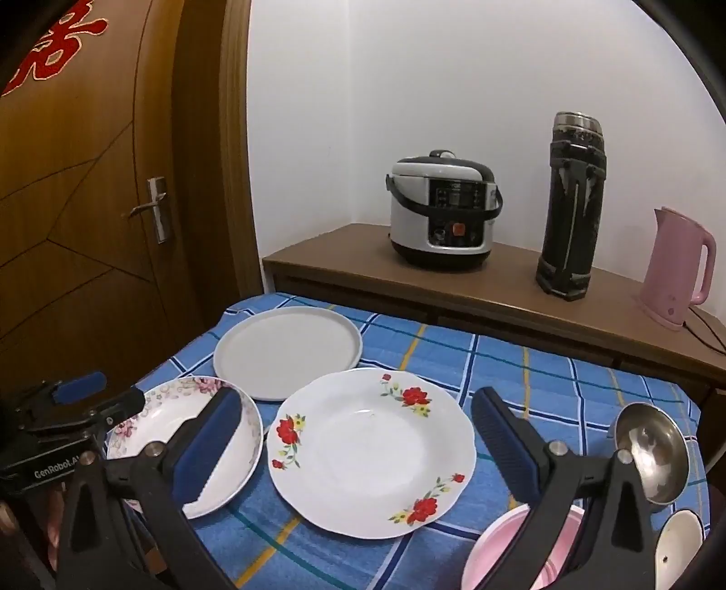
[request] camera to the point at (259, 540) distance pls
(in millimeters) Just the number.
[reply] 149
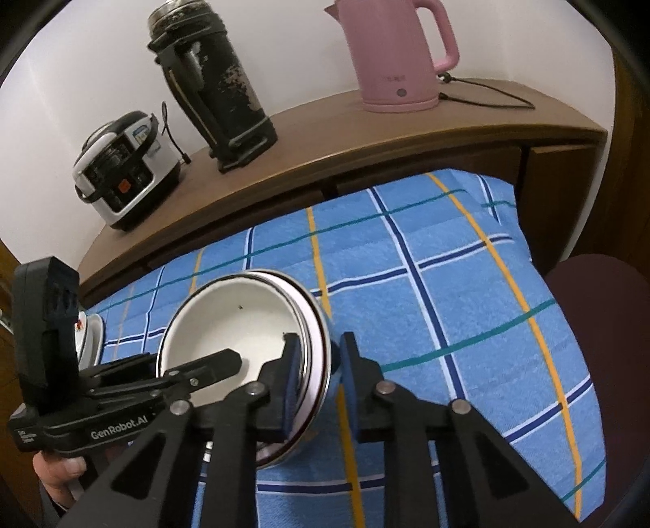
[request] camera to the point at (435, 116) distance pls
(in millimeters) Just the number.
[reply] 287
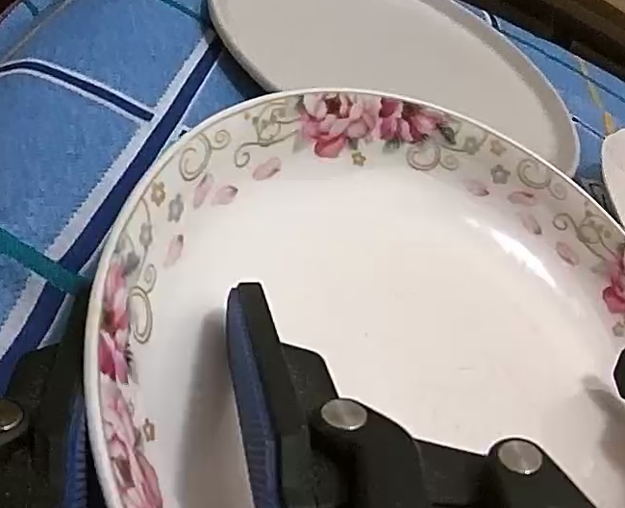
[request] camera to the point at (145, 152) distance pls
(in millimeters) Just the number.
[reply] 177
